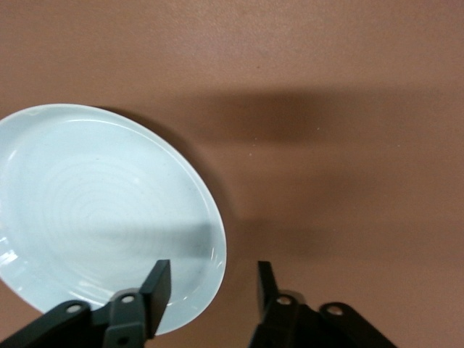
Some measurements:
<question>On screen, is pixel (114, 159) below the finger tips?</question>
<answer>no</answer>
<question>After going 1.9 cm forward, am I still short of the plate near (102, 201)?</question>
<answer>yes</answer>
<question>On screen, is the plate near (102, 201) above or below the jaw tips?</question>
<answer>above</answer>
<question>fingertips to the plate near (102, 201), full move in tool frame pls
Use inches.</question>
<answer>3.3 left, 1.4 up and 1.7 forward</answer>
